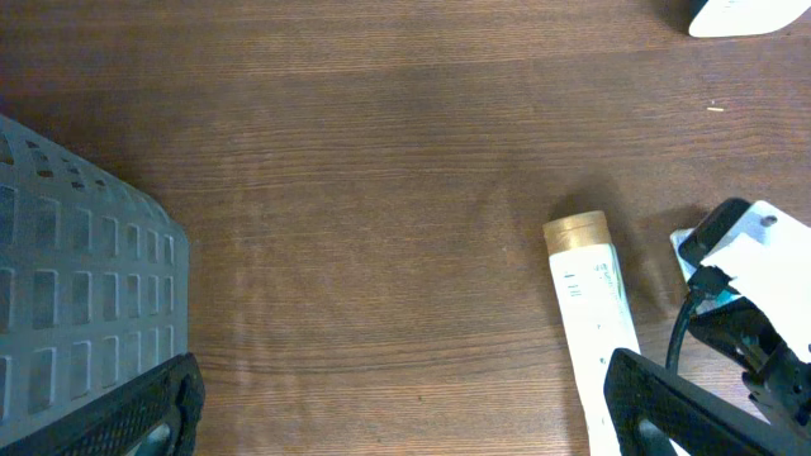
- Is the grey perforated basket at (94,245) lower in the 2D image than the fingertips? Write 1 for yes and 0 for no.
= 0
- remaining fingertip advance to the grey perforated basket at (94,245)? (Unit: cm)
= 12.4
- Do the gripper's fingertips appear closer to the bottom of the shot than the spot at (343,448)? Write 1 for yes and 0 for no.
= 0
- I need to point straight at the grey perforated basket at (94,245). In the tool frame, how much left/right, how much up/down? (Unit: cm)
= left: 17.0 and down: 3.3
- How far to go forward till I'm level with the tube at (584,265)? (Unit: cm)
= 19.2
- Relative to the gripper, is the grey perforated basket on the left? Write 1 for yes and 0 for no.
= 1
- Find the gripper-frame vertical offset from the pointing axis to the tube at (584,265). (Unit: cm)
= down: 8.6
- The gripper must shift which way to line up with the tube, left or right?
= right
